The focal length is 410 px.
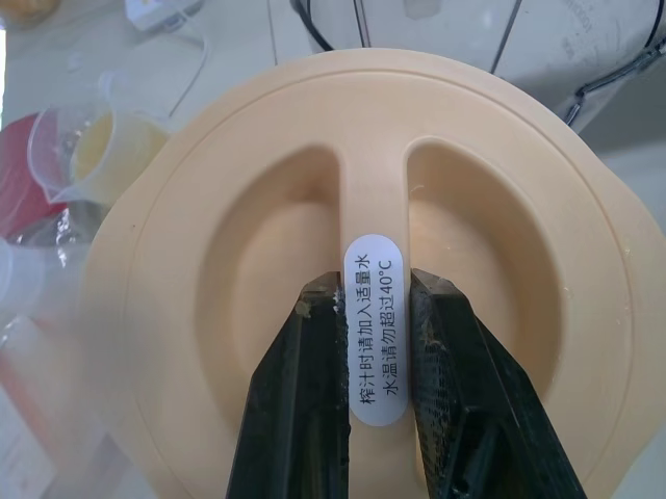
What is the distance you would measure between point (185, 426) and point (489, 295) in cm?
8.4

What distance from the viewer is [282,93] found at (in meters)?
0.110

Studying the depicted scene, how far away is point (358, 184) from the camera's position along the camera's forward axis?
0.100 m

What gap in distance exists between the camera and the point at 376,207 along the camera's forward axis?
0.322 ft

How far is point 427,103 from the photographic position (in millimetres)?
107

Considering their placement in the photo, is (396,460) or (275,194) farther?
(275,194)

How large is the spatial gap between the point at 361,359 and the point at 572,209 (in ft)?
0.208

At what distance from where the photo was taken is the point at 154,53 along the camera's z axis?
444mm

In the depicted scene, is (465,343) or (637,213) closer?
(465,343)

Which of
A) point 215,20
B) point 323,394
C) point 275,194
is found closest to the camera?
point 323,394

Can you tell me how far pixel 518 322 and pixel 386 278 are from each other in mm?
42

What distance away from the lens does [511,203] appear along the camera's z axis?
0.340 ft

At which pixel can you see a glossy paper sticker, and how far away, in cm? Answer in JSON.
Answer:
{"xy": [377, 327], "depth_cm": 9.1}

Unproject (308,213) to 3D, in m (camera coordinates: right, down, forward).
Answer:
(-0.006, -0.011, 0.119)

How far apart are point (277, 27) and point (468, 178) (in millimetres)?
371

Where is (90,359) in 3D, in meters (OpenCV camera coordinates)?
(-0.059, 0.027, 0.101)

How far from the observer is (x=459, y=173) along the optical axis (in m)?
0.109

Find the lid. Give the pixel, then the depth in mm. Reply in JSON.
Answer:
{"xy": [259, 239], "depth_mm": 118}

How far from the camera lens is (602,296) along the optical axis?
95 millimetres
